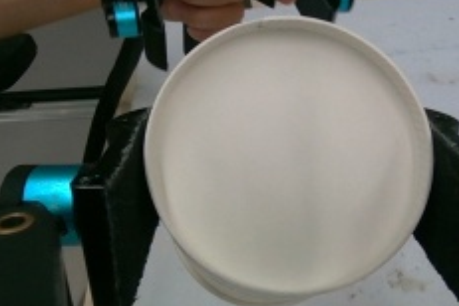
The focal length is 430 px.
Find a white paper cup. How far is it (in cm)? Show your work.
Pixel: (289, 138)
Endpoints: (156, 200), (424, 111)
Span in pixels = sqrt((424 - 156)^2 + (200 - 111)^2) = 282 px
Physical span ≈ 6.1 cm
Depth = focal length * physical span / span in pixels = 430 * 6.1 / 282 = 9.3 cm
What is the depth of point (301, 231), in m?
0.089
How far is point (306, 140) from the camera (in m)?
0.094
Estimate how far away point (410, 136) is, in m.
0.094
